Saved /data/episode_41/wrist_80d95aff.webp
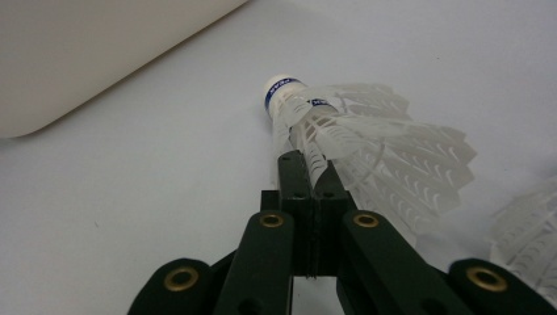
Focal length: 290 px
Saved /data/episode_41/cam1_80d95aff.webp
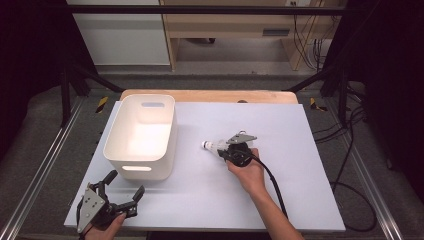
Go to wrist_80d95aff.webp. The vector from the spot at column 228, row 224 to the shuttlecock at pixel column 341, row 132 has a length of 68 mm.
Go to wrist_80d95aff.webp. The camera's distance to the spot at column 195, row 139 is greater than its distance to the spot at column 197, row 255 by 40 mm.
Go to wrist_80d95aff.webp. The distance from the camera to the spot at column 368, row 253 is 60 mm.
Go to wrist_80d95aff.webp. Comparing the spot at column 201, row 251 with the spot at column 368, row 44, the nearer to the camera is the spot at column 201, row 251.
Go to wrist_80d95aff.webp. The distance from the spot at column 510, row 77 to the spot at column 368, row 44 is 89 mm.
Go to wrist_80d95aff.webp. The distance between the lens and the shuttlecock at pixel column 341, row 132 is 118 mm.
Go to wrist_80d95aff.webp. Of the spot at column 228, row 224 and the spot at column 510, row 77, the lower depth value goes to the spot at column 228, row 224.
